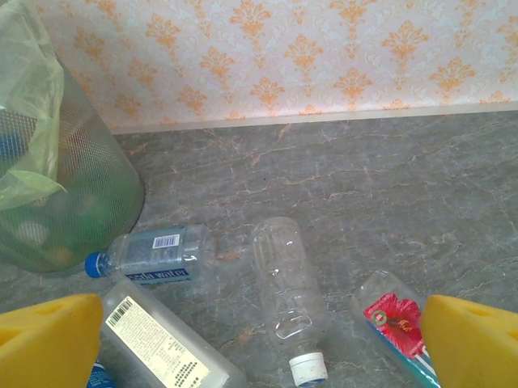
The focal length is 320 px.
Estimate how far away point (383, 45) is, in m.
0.454
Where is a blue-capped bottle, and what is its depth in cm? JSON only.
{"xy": [179, 254], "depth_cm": 35.6}
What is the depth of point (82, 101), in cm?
37.7
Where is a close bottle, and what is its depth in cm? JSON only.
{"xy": [294, 303], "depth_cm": 29.5}
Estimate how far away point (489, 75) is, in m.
0.462
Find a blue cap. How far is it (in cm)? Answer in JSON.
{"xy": [95, 260], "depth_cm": 39.3}
